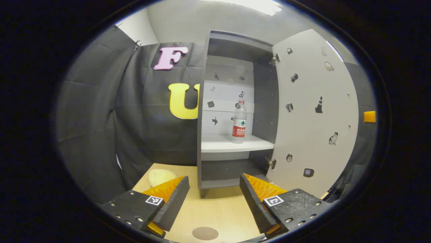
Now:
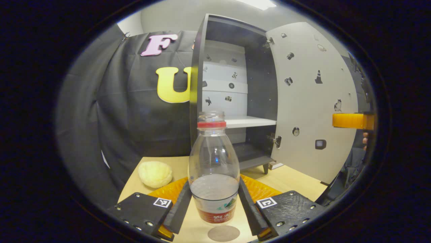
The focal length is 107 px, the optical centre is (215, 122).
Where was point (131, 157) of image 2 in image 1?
[143, 162]
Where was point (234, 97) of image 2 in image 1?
[240, 117]
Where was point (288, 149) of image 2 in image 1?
[281, 172]
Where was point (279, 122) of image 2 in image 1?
[277, 146]
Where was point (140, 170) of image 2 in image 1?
[149, 176]
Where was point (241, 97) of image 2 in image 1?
[247, 117]
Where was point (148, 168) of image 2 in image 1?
[157, 175]
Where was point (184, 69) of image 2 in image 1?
[195, 85]
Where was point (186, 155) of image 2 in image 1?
[193, 165]
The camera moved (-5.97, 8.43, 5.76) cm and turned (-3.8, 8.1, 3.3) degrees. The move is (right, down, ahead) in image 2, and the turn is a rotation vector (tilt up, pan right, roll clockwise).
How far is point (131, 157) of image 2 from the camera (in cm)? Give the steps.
In image 1: (143, 162)
Lens distortion: too large to triangulate
Estimated depth ≈ 62.7 cm
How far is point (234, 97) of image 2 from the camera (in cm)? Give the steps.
In image 1: (240, 117)
Lens distortion: too large to triangulate
Estimated depth ≈ 66.4 cm
